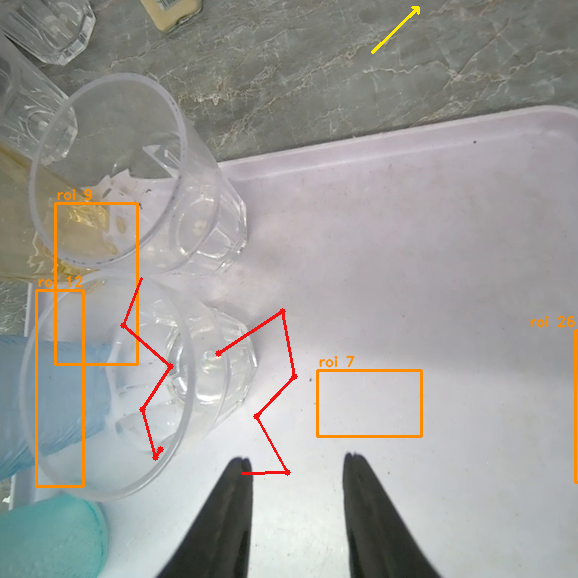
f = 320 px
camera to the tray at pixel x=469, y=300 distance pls 18.1 cm
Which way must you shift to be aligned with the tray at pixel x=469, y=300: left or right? right
